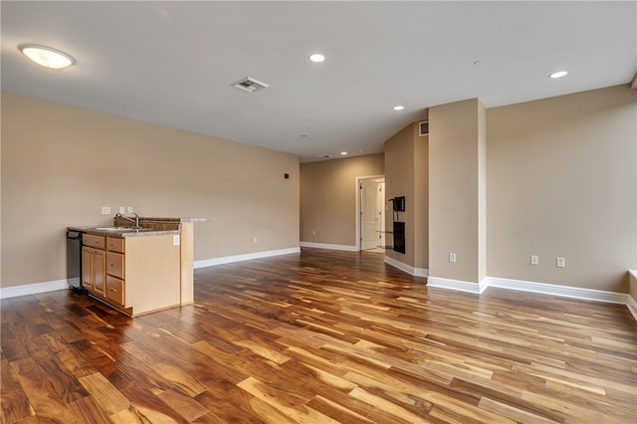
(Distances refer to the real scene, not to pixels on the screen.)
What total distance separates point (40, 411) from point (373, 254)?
6.70 metres

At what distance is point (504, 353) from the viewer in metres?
2.30

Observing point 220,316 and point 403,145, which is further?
point 403,145

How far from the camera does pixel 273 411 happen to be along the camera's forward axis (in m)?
1.64

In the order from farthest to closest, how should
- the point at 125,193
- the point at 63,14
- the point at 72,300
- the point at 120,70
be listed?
the point at 125,193 → the point at 72,300 → the point at 120,70 → the point at 63,14

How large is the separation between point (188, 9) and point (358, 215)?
6.50 meters

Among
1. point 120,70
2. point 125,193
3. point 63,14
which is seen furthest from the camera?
point 125,193

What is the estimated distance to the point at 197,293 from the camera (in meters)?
4.04

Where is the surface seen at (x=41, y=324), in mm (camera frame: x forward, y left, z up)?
(2883, 2676, -1090)

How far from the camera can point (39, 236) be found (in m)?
3.99

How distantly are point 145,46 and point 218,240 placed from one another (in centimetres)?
406

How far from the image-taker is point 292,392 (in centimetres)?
182

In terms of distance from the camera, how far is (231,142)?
6379 millimetres

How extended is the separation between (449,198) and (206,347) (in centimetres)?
354

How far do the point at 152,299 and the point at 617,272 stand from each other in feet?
18.0

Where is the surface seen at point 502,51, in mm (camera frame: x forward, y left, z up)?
(2781, -1710, 1497)

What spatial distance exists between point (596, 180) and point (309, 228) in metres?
6.66

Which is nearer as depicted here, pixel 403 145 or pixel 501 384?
pixel 501 384

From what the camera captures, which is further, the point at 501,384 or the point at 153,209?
the point at 153,209

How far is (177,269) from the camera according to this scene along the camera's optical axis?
3.55 metres

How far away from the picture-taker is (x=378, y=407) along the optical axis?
1671 mm

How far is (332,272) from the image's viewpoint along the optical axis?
213 inches

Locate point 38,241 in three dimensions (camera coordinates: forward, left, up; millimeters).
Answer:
(3986, 3740, -392)
